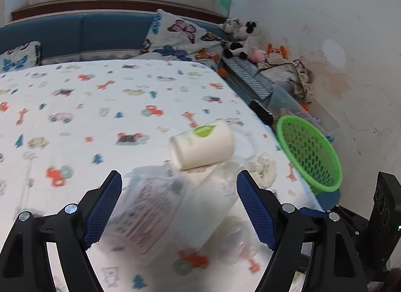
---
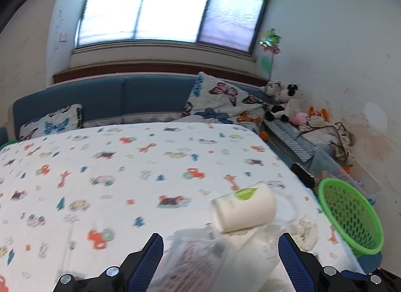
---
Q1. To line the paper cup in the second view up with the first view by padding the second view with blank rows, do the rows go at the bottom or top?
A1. bottom

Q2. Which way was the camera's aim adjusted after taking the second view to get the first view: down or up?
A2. down

